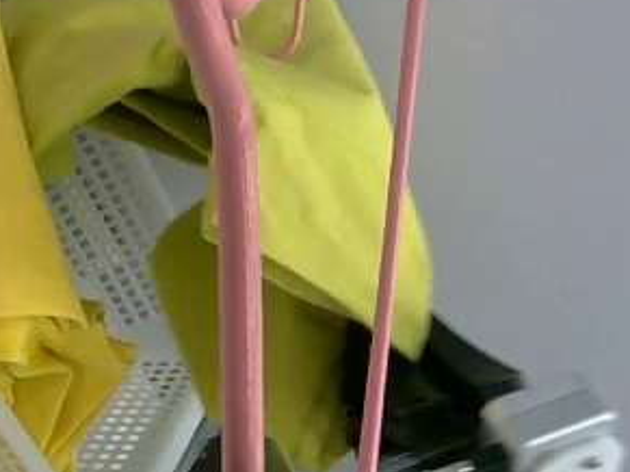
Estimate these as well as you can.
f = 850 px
Operator: Does the camera see pixel (57, 295) from a shorter distance than pixel (429, 221)? (Y/N)
Robot: Y
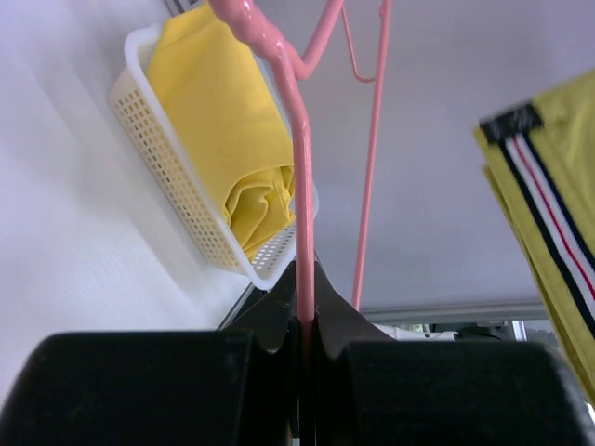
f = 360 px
Operator: Does the camera see pixel (218, 314) from a shorter distance than pixel (95, 96)? (Y/N)
Robot: N
